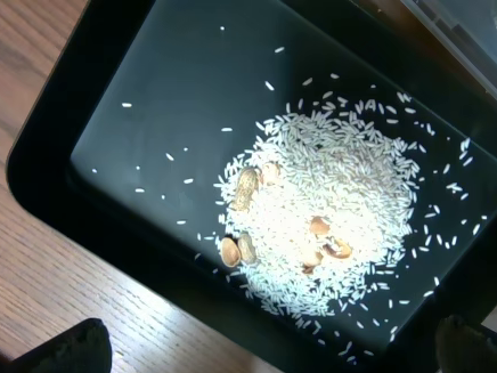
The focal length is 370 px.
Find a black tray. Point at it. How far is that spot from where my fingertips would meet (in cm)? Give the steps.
Where the fingertips would meet: pixel (266, 337), depth ≈ 9.5 cm
Black tray: pixel (195, 69), depth ≈ 22.4 cm
Forward = object depth − fingertip depth = 22.4 − 9.5 = 12.9 cm
Right of the fingertips ≈ -4.5 cm
Down from the fingertips ≈ -11.7 cm
Total distance = √(forward² + right² + down²) = √(12.9² + (-4.5)² + (-11.7)²) = 18.0 cm
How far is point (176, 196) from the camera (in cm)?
24.1
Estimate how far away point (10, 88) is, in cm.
23.4
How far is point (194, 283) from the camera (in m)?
0.24
